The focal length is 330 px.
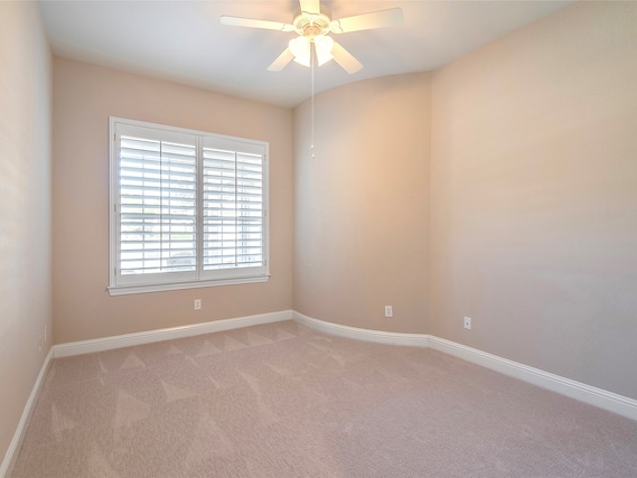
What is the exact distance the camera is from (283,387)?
8.43 feet

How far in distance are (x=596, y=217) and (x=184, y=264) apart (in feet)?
12.5

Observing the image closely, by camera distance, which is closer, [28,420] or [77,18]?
[28,420]

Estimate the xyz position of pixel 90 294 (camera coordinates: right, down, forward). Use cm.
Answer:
(-230, 56, 327)

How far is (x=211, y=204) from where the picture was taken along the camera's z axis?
12.7 feet

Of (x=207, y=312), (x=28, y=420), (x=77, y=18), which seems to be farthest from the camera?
(x=207, y=312)

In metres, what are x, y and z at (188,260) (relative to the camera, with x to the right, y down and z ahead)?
(-1.50, 0.24, 3.75)

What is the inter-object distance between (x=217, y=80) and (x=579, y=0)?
10.6 feet

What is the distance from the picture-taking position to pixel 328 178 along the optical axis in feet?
13.1

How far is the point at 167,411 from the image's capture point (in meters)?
2.23

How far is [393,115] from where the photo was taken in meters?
3.53

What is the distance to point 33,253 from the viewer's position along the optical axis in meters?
2.33

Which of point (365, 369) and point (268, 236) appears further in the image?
point (268, 236)

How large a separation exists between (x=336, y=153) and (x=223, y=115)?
4.82ft

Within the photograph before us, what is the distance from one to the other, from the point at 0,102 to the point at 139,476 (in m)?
2.00

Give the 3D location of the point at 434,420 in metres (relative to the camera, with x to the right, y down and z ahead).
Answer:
(0.76, 1.18, 2.14)

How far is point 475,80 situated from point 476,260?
1.68 m

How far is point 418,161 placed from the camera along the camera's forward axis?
11.4 feet

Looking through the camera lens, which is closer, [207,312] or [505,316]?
[505,316]

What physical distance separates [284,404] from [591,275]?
238 centimetres

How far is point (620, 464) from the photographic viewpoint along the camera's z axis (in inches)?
69.0

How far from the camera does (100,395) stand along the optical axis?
7.95 feet

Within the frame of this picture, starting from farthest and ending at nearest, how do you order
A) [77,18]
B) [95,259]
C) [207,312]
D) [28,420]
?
[207,312], [95,259], [77,18], [28,420]
